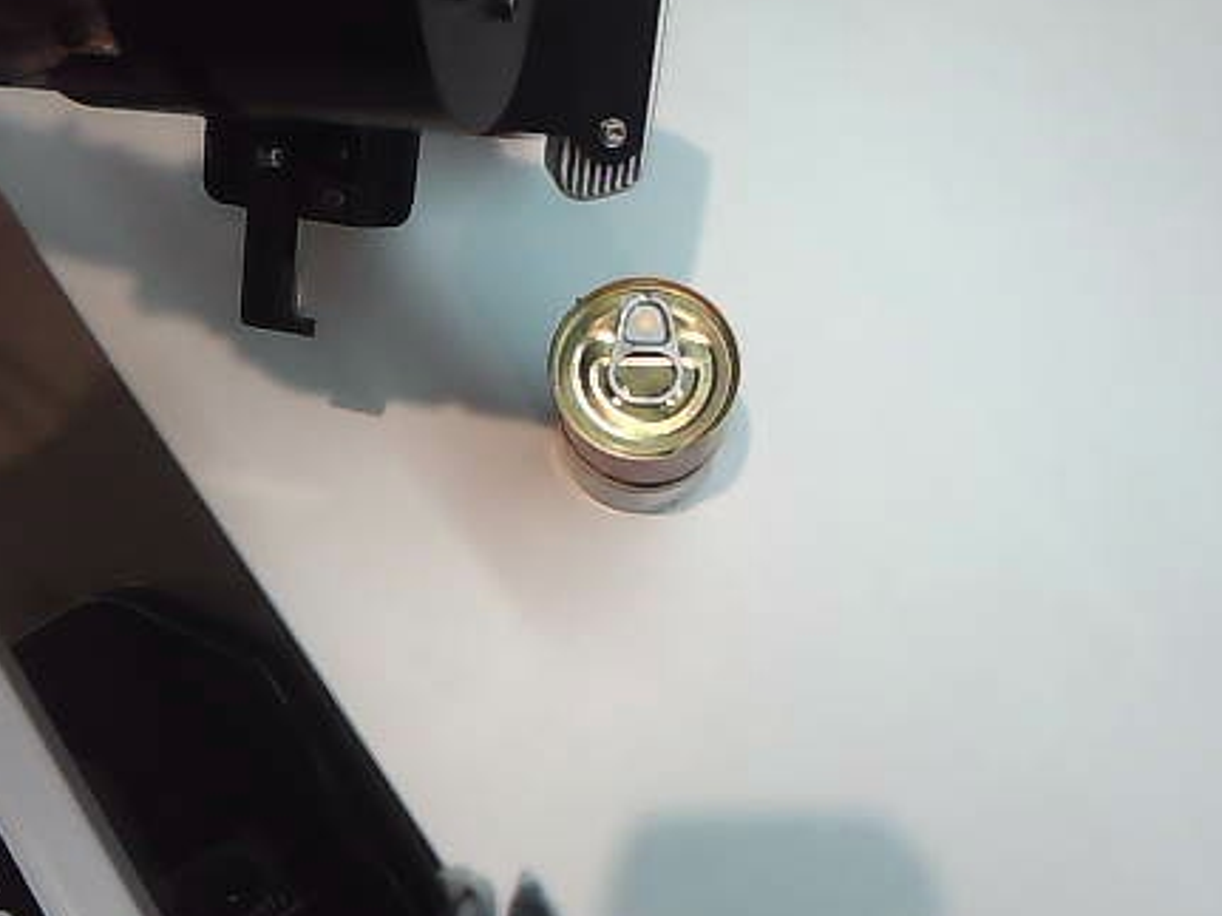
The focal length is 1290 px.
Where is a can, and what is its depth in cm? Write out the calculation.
Position in the image: (642, 353)
Endpoints: (554, 394), (735, 394)
Span in pixels = 735 - 554 = 181 px
Real span ~ 5.1 cm
Distance = focal length * real span / span in pixels = 1290 * 5.1 / 181 = 36.3 cm
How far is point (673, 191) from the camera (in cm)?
45.4
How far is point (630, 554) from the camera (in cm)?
41.7
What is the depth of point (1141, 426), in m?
0.436
